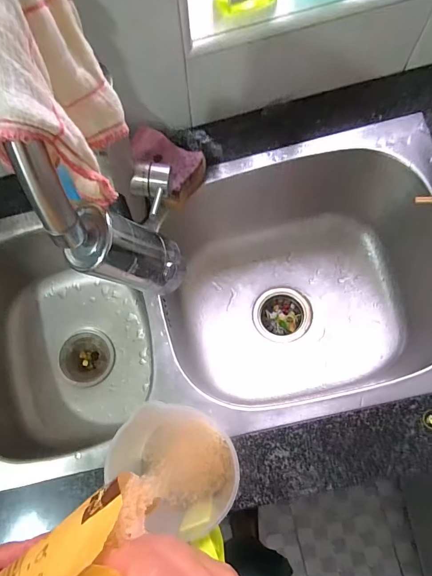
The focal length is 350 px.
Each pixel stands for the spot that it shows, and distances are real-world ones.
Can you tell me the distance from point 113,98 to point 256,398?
47.1 cm

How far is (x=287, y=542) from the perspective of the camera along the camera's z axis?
1.020m

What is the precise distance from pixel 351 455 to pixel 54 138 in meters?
0.448

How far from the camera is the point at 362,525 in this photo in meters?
1.062

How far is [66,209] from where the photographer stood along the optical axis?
229mm

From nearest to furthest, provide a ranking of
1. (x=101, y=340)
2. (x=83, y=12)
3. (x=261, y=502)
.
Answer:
1. (x=261, y=502)
2. (x=83, y=12)
3. (x=101, y=340)

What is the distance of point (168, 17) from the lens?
1.639ft

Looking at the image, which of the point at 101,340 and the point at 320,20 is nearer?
the point at 320,20

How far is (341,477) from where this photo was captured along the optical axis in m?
0.413

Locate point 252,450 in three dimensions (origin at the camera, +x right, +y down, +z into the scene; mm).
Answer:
(48, 215, 427)

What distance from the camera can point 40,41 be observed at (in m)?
0.225

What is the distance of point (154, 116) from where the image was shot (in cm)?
59.0

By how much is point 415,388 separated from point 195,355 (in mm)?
341

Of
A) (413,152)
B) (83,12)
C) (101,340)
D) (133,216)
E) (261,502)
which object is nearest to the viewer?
(261,502)

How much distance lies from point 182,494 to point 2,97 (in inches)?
16.17

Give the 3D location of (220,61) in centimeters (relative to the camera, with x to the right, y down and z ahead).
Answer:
(0.4, -28.1, 56.1)

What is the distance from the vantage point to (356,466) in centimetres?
42.0

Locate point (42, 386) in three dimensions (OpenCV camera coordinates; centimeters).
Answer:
(-31.9, 18.4, 61.1)

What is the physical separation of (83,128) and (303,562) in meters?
1.308

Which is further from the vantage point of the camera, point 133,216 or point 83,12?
point 133,216

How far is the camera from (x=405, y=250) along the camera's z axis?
0.630 metres

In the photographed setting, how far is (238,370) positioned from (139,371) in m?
0.180
